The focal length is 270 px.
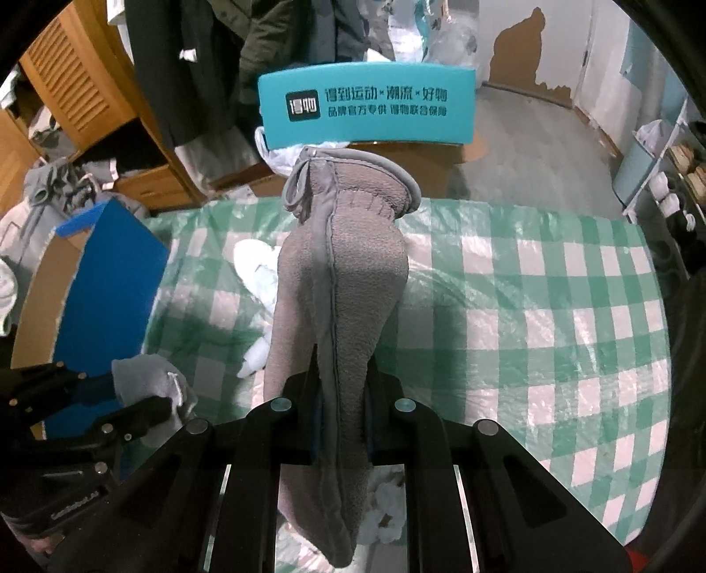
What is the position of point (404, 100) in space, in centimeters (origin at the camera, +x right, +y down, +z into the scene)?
(9.6, -27.9, 33.6)

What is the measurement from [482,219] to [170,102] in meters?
0.59

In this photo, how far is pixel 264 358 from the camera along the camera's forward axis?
0.703 ft

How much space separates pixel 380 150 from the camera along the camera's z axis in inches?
16.51

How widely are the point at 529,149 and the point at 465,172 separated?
1.249 ft

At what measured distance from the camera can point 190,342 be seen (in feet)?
0.75

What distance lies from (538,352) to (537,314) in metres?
0.04

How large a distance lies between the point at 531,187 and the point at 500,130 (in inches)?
13.78

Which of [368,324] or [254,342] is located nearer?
[368,324]

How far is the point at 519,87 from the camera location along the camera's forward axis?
3.139 feet

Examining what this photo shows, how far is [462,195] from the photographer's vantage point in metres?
0.72

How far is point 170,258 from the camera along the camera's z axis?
28.4 centimetres

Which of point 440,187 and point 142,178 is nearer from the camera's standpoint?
point 440,187

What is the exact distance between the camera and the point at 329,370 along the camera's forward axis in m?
0.09

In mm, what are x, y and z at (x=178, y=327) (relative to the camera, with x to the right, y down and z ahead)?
(-161, 42, 233)

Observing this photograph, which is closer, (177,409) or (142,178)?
(177,409)

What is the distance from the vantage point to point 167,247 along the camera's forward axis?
0.29 m
